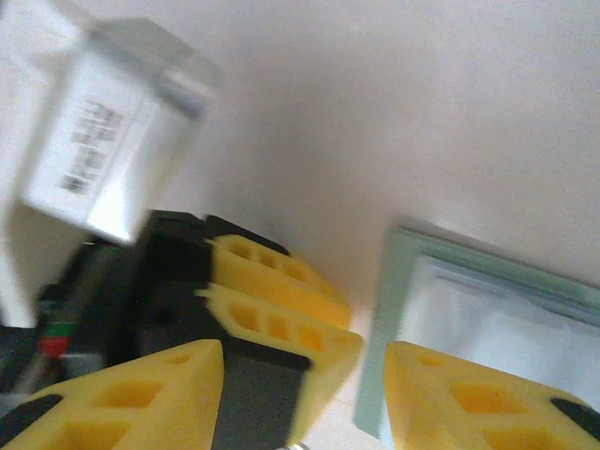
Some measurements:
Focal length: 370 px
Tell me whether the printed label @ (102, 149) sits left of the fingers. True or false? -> True.
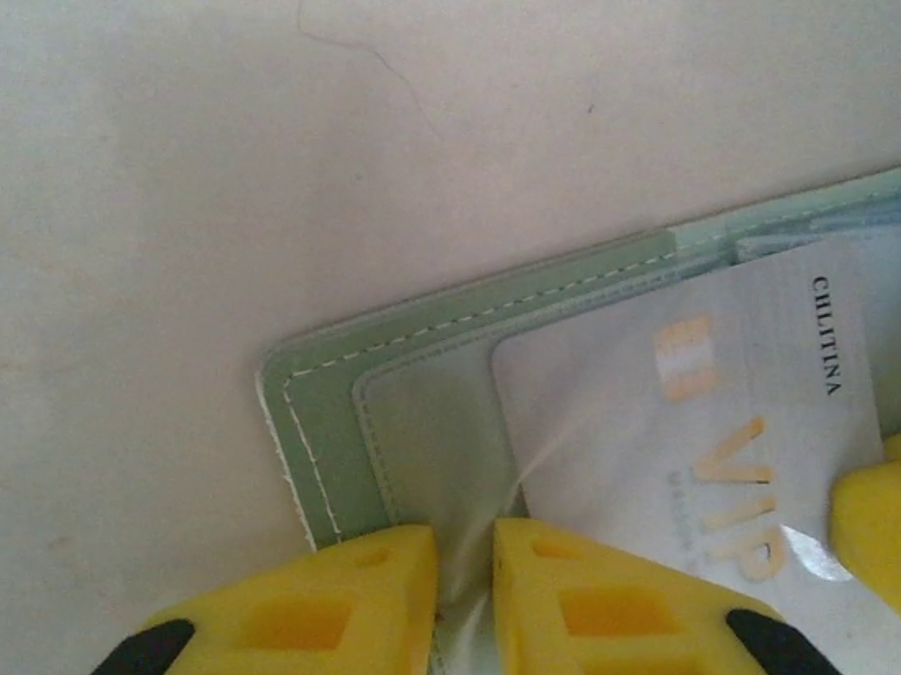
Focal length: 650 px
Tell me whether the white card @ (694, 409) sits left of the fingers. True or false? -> False.
